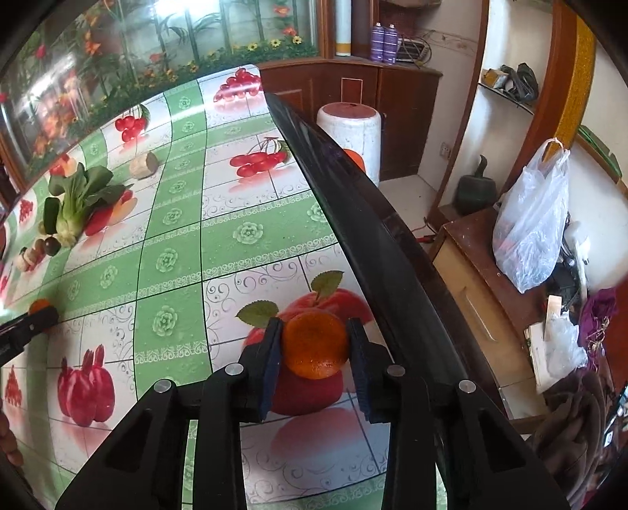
**Question:** distance camera the white stool @ [349, 130]
Answer in cm. Format: JSON
**Answer:** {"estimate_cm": 83}

**Question:** Tell me the distance between the white stool @ [349, 130] and the spot at pixel [329, 170]. Answer in cm. Format: JSON
**Answer:** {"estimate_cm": 78}

**Question:** Distance of the wooden cabinet @ [471, 283] from the lens? Answer in cm. Format: JSON
**Answer:** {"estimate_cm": 66}

**Question:** Say the depth of the spot at pixel [394, 263]. Answer in cm. Format: JSON
**Answer:** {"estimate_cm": 15}

**Question:** Looking at this photo, what's the depth of the spot at pixel [233, 109]? Answer in cm. Format: JSON
**Answer:** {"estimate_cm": 30}

